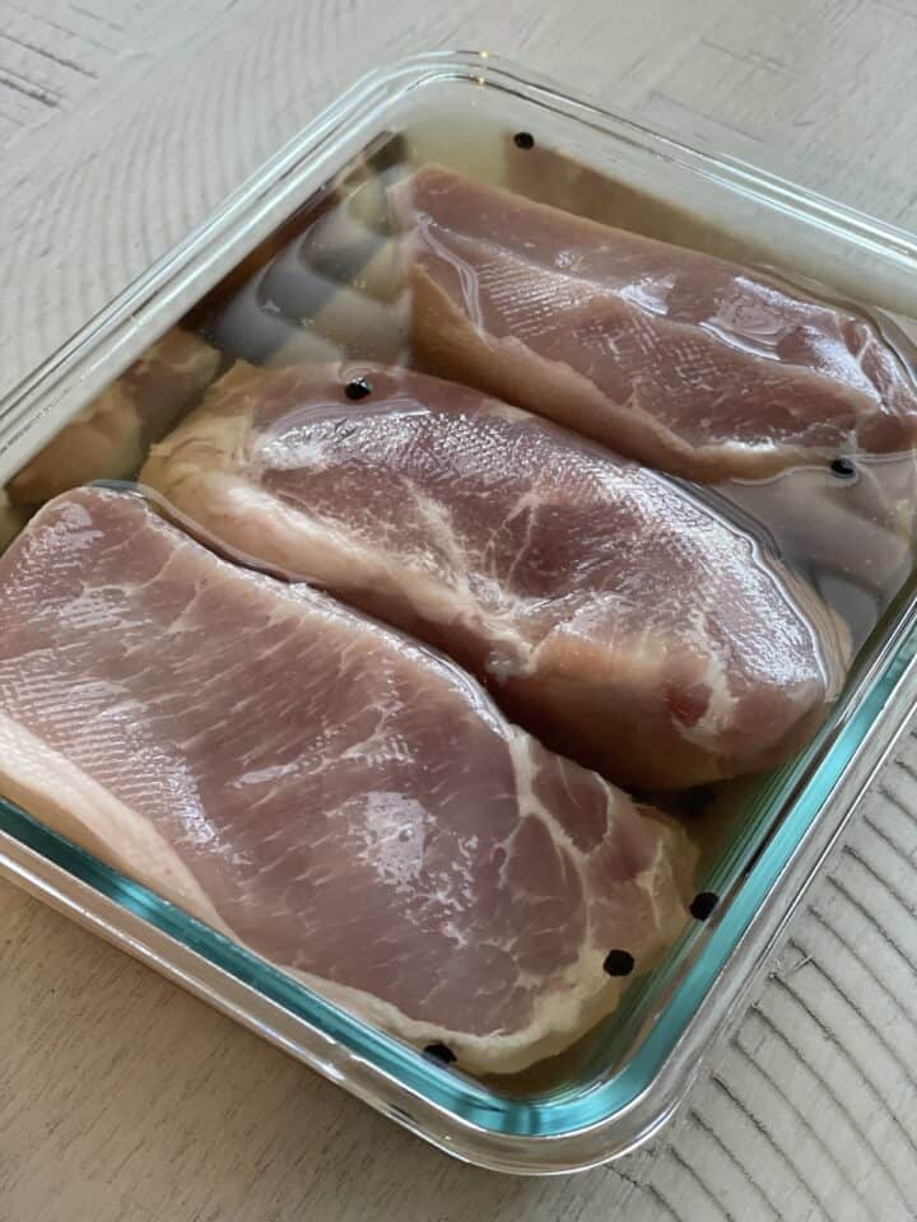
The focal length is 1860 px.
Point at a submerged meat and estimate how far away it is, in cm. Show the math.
Position in the image: (517, 564)
Edge pixels: (196, 411), (823, 712)
Span in the image = sqrt((823 - 196)^2 + (712 - 411)^2) = 696 px
Actual span ≈ 12.5 cm
Distance from the camera = focal length * actual span / span in the image = 1860 * 12.5 / 696 = 33.4 cm
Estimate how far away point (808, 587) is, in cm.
33.9
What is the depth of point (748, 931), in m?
0.300
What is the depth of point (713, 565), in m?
0.331
